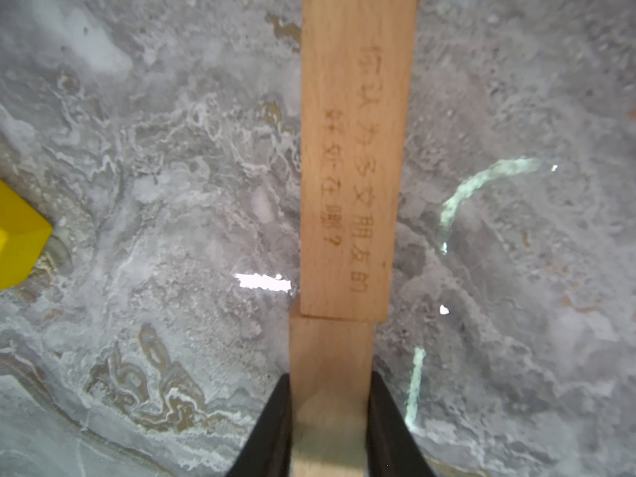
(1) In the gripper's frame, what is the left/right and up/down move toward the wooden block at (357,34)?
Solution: 0.6 cm to the right / 9.8 cm up
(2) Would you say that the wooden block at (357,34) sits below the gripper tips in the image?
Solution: no
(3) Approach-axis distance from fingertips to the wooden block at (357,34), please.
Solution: approximately 0.7 cm
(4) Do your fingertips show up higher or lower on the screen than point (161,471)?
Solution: higher
